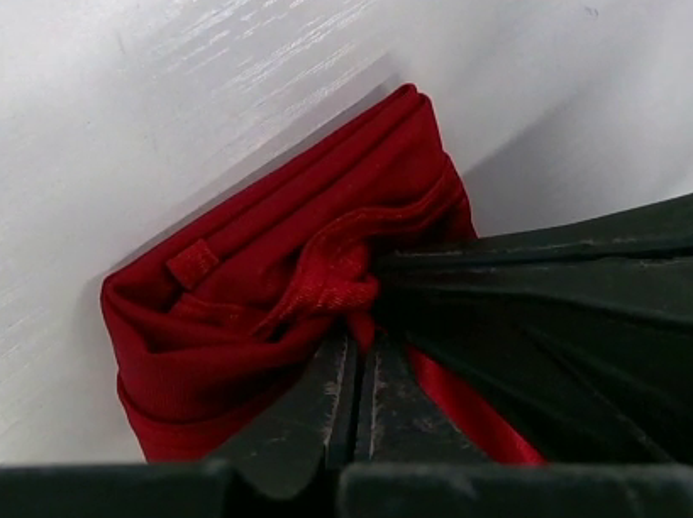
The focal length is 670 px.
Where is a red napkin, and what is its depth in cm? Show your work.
Pixel: (221, 314)
Opposite edges: (119, 390), (455, 171)
Size in the image = √((455 − 119)² + (390 − 171)²) = 401 px
Real size ≈ 8.2 cm
Distance = focal length × real size ÷ size in the image = 670 × 8.2 ÷ 401 = 13.7 cm
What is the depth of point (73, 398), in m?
0.131
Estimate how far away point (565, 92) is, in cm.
16.4
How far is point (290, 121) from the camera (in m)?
0.132
